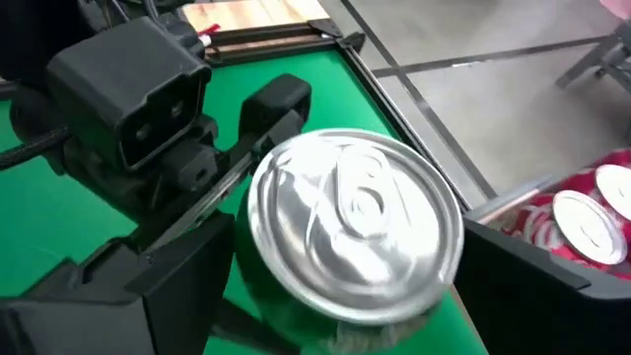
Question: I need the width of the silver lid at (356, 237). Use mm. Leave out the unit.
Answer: 51

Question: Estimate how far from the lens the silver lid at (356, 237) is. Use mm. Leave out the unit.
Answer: 68

